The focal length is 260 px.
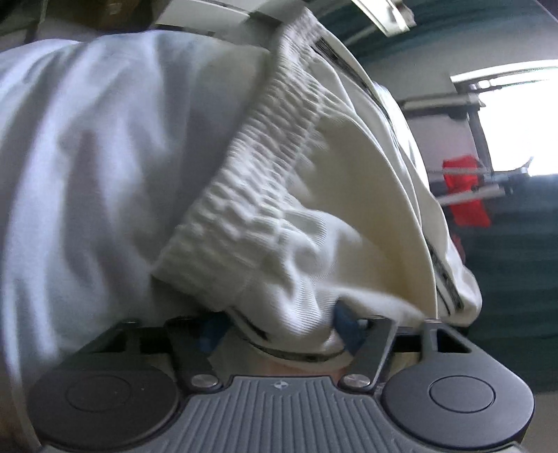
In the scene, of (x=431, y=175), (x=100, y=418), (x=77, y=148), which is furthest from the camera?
(x=431, y=175)

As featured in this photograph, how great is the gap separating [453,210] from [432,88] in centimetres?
81.8

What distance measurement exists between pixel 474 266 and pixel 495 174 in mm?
784

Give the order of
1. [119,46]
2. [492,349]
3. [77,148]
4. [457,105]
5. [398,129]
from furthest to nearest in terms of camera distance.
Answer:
1. [492,349]
2. [457,105]
3. [398,129]
4. [119,46]
5. [77,148]

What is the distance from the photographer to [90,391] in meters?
0.046

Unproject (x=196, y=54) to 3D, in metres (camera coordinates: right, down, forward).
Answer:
(-0.055, -0.126, 0.135)

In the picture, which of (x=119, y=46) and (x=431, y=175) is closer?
(x=119, y=46)

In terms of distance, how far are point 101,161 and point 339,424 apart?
0.408ft

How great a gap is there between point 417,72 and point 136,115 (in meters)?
1.777

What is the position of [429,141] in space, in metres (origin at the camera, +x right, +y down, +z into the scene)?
(0.929, -0.630, 1.343)

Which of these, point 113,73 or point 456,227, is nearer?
point 113,73

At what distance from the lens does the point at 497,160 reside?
3.800ft

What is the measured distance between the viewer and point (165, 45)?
12.6 cm

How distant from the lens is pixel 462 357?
61mm

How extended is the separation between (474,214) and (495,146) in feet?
2.079

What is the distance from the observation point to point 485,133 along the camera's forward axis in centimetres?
115.0

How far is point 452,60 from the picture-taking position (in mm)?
1045

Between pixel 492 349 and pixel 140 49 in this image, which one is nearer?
pixel 140 49

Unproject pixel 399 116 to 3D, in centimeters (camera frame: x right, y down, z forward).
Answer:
(26.7, -28.2, 48.8)

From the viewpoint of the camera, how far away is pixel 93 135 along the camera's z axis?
0.286ft

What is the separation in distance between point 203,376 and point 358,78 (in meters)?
0.333

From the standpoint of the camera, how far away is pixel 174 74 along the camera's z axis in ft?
0.400

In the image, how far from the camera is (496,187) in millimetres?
794
